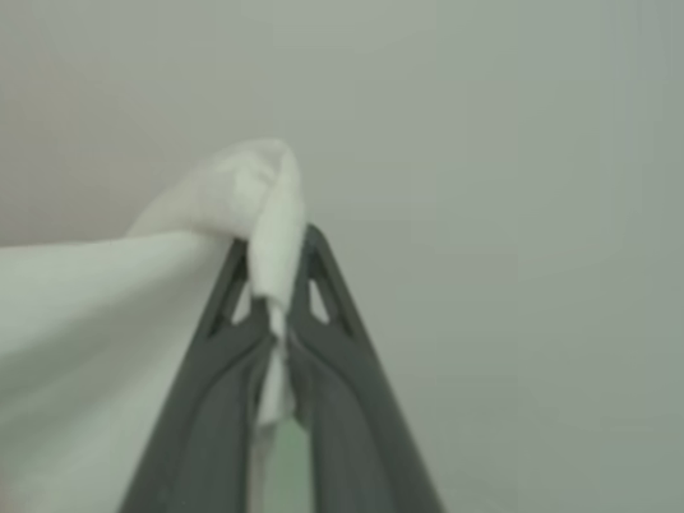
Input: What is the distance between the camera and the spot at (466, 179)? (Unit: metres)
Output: approx. 0.288 m
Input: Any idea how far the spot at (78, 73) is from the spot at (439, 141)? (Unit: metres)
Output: approx. 0.167 m
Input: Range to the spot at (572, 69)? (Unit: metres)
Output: approx. 0.264 m
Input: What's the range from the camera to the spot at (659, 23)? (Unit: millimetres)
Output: approx. 255 mm
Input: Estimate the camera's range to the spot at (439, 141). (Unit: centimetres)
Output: approx. 28.0 cm
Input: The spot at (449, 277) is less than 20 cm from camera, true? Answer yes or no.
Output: no
